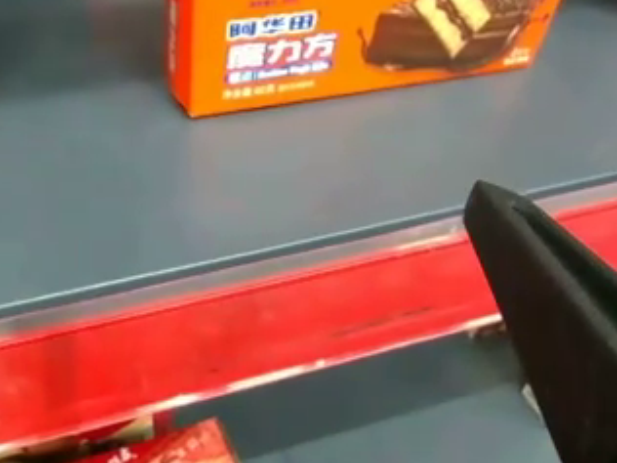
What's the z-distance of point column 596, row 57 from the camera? 36.4 cm
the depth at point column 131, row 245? 22.7 cm
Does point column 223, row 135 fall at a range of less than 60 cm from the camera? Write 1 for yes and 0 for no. 1
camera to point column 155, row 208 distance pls 24.2 cm
